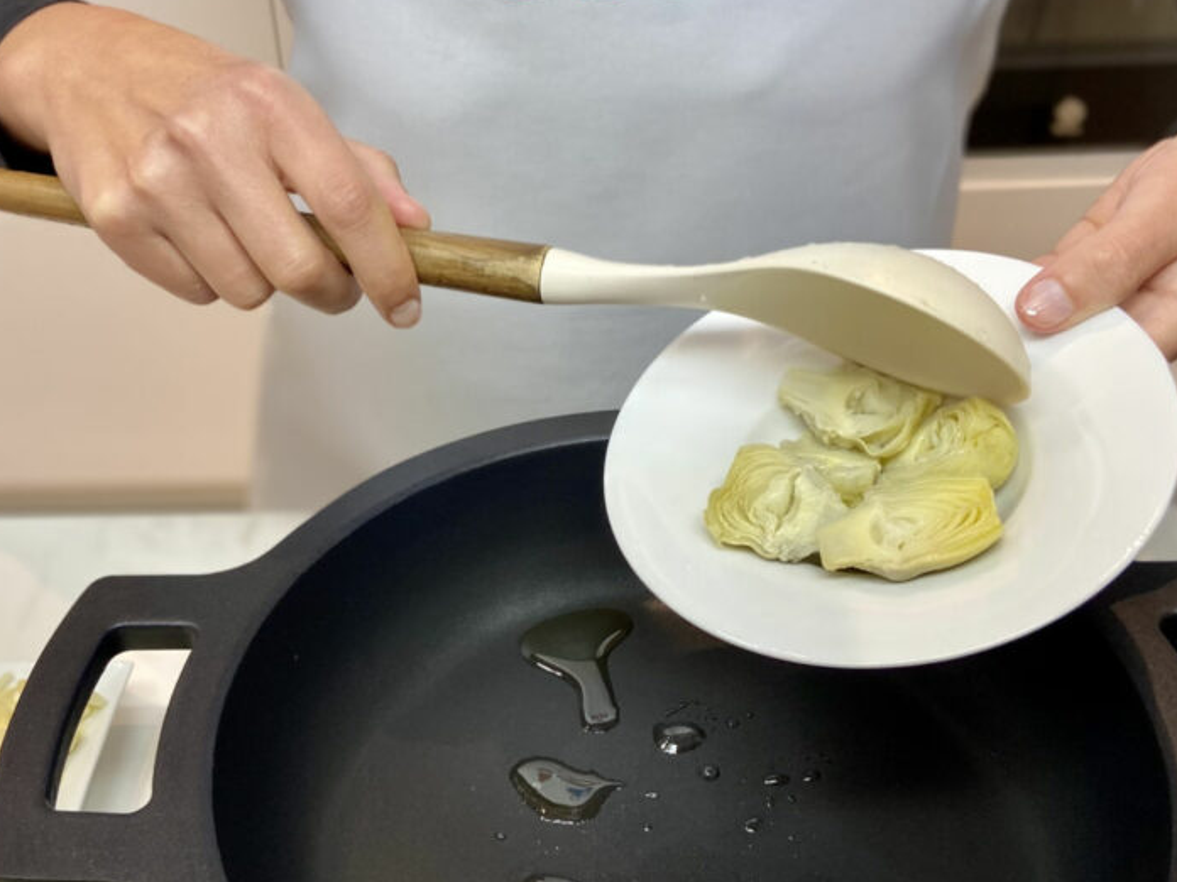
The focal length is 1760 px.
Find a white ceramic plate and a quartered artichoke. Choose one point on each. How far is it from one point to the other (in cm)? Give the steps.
White ceramic plate: at (932, 614), depth ≈ 52.2 cm
Quartered artichoke: at (914, 526), depth ≈ 53.4 cm
Difference in the image plane ≈ 2.6 cm
Depth difference = 53.4 − 52.2 = 1.2 cm
Distance = √(difference in the image plane² + depth difference²) = √(2.6² + 1.2²) = 2.9 cm
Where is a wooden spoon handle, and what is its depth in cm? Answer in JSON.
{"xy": [425, 249], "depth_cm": 56.5}
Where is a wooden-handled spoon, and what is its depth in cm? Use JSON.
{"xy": [771, 286], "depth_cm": 55.3}
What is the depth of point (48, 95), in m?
0.60
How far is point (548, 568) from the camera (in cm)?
64.3
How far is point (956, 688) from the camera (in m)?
0.60
